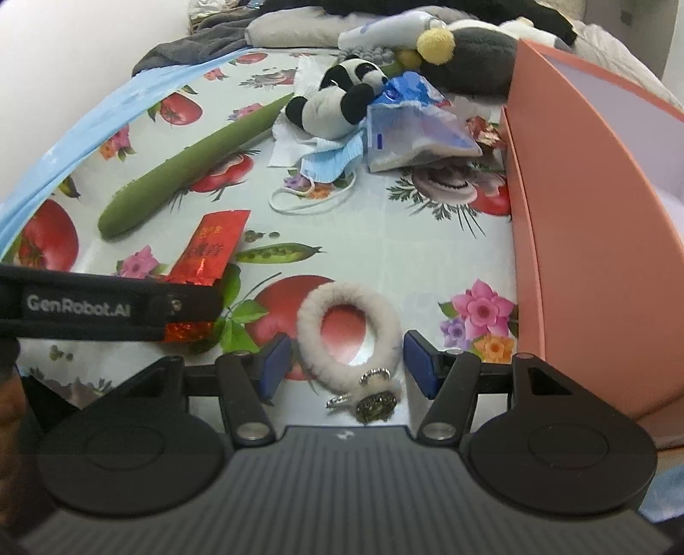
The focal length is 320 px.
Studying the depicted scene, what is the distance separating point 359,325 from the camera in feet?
0.59

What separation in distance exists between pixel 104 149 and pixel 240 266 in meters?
0.22

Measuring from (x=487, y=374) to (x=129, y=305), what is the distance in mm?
117

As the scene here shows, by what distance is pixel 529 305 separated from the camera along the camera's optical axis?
0.16 meters

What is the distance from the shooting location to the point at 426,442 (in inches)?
2.11

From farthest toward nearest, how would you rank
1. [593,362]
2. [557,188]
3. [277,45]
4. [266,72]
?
[277,45]
[266,72]
[557,188]
[593,362]

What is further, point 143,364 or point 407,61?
point 407,61

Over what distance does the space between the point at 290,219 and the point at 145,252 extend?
0.12m

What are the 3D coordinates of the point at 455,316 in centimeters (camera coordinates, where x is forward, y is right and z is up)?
(17.9, 6.4, -3.1)

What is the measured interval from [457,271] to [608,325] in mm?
124

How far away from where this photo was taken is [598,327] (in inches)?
3.37

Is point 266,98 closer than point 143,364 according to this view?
No

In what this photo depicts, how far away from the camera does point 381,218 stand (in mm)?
235

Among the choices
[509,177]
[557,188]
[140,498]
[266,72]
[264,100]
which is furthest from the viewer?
[266,72]

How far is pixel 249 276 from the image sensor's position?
7.95 inches

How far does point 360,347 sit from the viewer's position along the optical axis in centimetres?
17.2

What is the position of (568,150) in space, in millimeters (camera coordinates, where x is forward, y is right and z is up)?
(130, 117, 60)

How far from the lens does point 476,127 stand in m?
0.27

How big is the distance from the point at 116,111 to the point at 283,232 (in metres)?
0.54

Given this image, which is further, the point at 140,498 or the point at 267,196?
the point at 267,196

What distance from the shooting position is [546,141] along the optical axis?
6.43 inches

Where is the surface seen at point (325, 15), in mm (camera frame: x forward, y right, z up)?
(573, -50, 580)

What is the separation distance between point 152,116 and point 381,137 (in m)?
0.29
